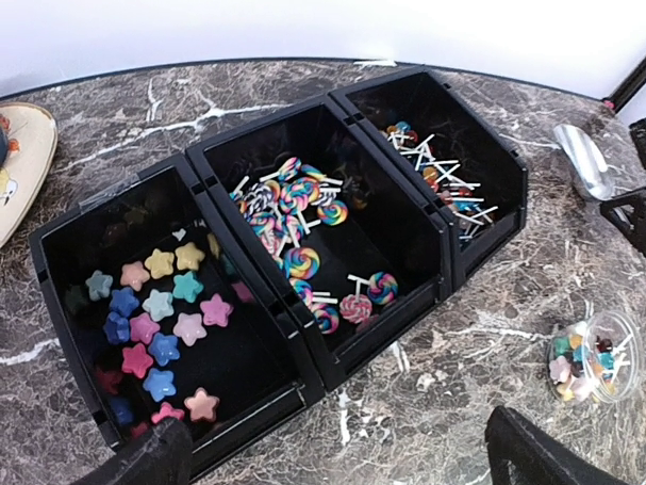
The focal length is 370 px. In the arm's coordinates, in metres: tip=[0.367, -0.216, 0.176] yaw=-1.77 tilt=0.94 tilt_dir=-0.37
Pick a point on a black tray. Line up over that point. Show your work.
Black tray: pixel (396, 237)
Going straight down, the gripper lands at: (289, 431)
Gap right in the picture: about 0.074 m
Gap up in the picture: about 0.139 m
Picture right, in the arm's axes = (cos(yaw), sin(yaw)) = (cos(-1.77), sin(-1.77)) = (-0.198, -0.980)
Picture up, in the arm's axes = (-sin(yaw), cos(yaw)) = (0.980, -0.198)
Move = gap right * picture right + gap up * picture up = 0.074 * (-0.198, -0.980) + 0.139 * (0.980, -0.198) = (0.122, -0.100) m
New position = tip + move = (0.367, -0.216) + (0.122, -0.100) = (0.489, -0.316) m
Distance to move = sqrt(0.122^2 + (-0.100)^2) = 0.158 m
Lined up before moving (within 0.02 m)? 0.158 >= 0.02, so no
